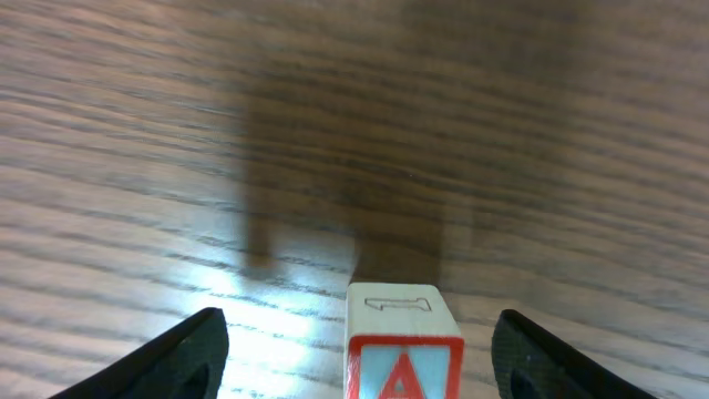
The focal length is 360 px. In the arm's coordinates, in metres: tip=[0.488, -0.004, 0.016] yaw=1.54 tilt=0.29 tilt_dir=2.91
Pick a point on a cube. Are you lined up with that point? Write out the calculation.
Cube: at (404, 343)
Spot straight below the gripper: (353, 327)
Error right in the picture ≈ 0.012 m
Error up in the picture ≈ 0.000 m
Picture right, in the arm's axes = (cos(yaw), sin(yaw)) = (cos(1.54), sin(1.54)) = (0.031, 1.000)
Picture up, in the arm's axes = (-sin(yaw), cos(yaw)) = (-1.000, 0.031)
Move = error right · picture right + error up · picture up = 0.012 · (0.031, 1.000) + 0.000 · (-1.000, 0.031) = (0.000, 0.012) m
Goal = tip + move = (0.488, -0.004) + (0.000, 0.012) = (0.488, 0.008) m
Distance to move = √(0.000² + 0.012²) = 0.012 m
Lined up (within 0.02 m)? 0.012 < 0.02, so yes
